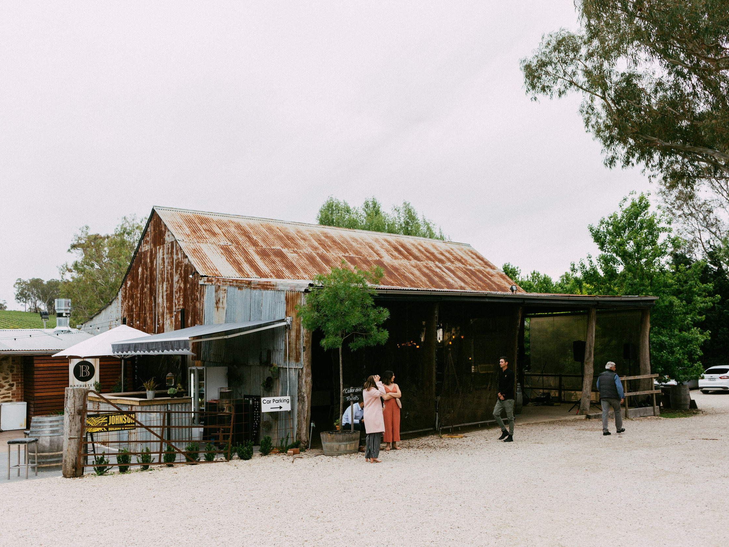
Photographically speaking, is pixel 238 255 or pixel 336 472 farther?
pixel 238 255

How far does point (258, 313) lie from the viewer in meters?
11.9

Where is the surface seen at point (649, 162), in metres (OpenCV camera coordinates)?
(8.38, -3.27, 17.64)

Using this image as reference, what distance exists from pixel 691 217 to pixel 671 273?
19604 millimetres

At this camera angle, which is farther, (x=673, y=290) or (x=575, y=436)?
(x=673, y=290)

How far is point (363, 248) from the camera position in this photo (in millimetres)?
20755

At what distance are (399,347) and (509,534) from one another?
20.8 ft

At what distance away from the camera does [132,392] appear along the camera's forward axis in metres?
13.7

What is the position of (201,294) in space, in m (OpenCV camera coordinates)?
(-4.10, 0.54, 14.76)

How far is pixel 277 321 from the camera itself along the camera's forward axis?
435 inches

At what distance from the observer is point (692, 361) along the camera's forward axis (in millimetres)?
18699

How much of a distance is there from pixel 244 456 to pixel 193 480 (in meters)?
1.65

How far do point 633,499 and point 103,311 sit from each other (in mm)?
18705

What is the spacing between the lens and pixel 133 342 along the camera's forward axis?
1162cm

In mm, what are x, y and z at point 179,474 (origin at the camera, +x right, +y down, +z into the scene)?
(-2859, 3098, 9056)

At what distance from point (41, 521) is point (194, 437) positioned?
15.9ft

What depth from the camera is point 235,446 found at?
10.8 m

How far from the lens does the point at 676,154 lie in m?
17.3

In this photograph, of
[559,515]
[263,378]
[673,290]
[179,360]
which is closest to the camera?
[559,515]

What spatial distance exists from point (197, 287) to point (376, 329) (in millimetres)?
6283

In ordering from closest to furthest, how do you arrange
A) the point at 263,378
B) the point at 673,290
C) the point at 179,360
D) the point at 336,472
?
the point at 336,472
the point at 263,378
the point at 179,360
the point at 673,290

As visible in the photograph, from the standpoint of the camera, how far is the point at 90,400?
11.0 meters

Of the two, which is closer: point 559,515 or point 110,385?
point 559,515
